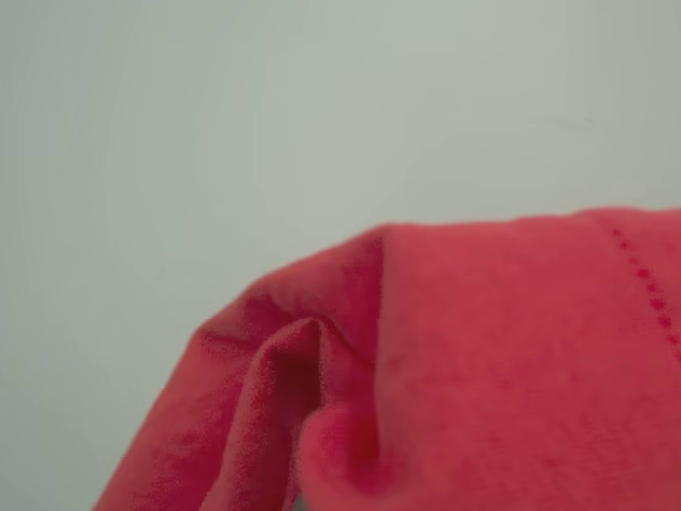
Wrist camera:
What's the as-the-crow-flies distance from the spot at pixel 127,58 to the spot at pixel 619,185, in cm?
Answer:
66.9 centimeters
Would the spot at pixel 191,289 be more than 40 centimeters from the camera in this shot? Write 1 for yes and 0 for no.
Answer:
1
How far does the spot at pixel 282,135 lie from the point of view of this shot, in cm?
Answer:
72.3 centimeters
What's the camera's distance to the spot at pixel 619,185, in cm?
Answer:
73.7 centimeters
